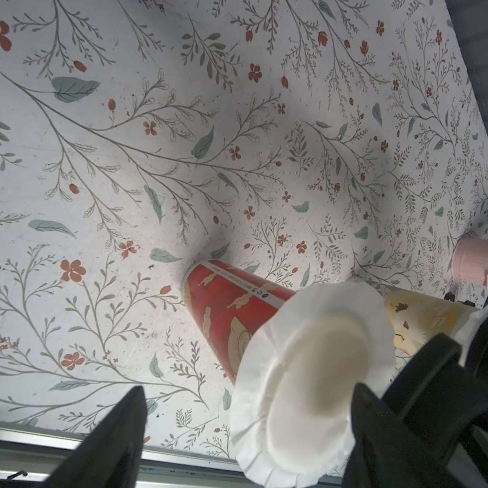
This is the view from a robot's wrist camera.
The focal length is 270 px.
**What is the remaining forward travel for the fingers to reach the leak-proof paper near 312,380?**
around 3.6 cm

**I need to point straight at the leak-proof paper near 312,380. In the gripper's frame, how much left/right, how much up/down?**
right: 3.5 cm, down: 3.7 cm

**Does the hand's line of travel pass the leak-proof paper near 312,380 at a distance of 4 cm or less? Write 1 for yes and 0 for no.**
0

